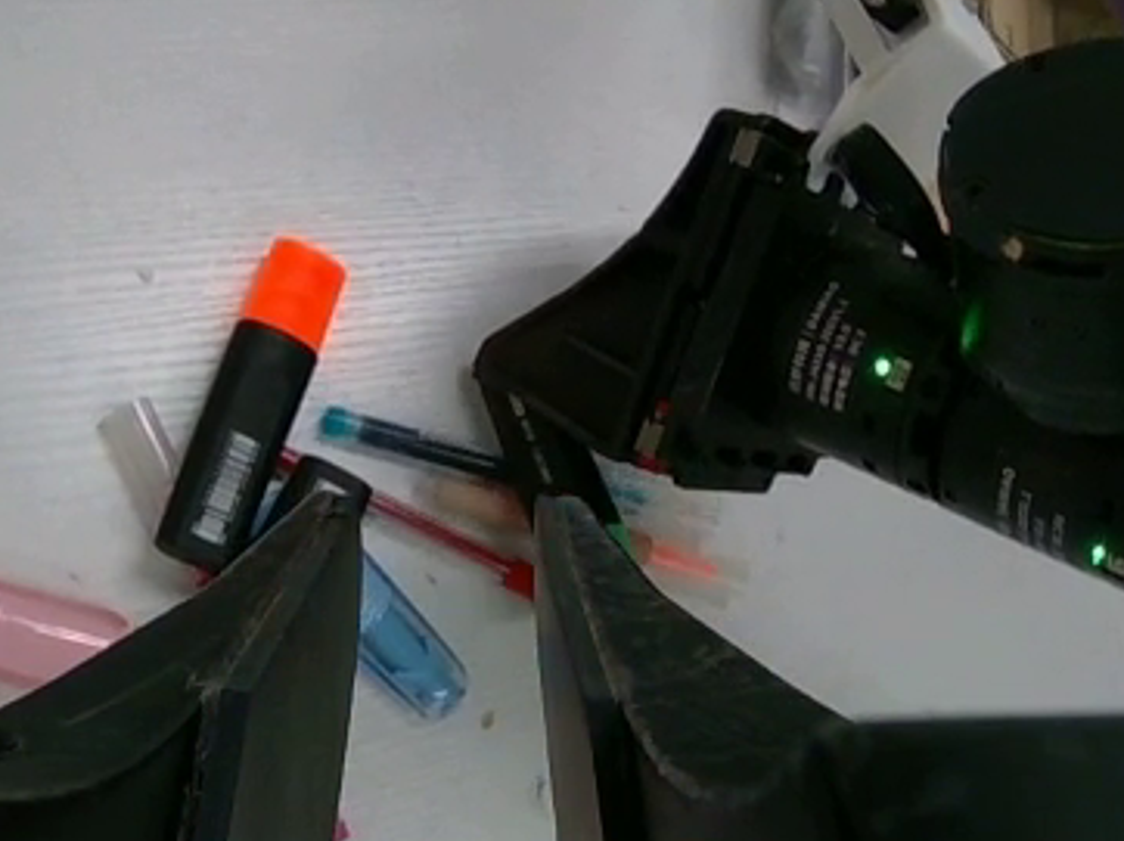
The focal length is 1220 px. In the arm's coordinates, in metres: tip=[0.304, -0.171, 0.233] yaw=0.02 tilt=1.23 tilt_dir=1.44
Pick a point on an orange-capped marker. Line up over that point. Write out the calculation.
Orange-capped marker: at (265, 373)
Spot straight below the gripper: (186, 662)
Offset right in the picture ≈ 0.014 m
Offset up in the picture ≈ 0.082 m
Picture right, in the arm's axes = (cos(yaw), sin(yaw)) = (cos(0.02), sin(0.02)) = (1.000, 0.020)
Picture up, in the arm's axes = (-sin(yaw), cos(yaw)) = (-0.020, 1.000)
Move = offset right × picture right + offset up × picture up = 0.014 × (1.000, 0.020) + 0.082 × (-0.020, 1.000) = (0.012, 0.082) m
Goal = tip + move = (0.304, -0.171) + (0.012, 0.082) = (0.316, -0.089) m
Length of the move = √(0.012² + 0.082²) = 0.083 m
Lined up before the move (within 0.02 m)? 0.083 ≥ 0.02, so no
